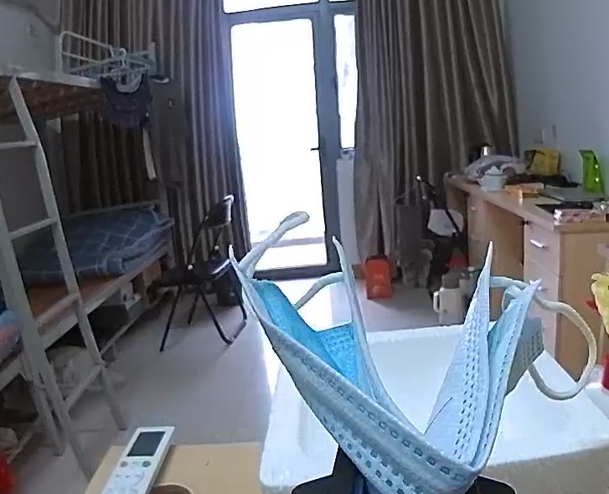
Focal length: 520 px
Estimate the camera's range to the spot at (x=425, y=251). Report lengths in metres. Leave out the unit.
3.24

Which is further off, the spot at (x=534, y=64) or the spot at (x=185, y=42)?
spot at (x=185, y=42)

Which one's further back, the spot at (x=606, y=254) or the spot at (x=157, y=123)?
spot at (x=157, y=123)

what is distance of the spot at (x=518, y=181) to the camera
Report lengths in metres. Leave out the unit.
2.56

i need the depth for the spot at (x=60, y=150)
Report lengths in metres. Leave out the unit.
3.66

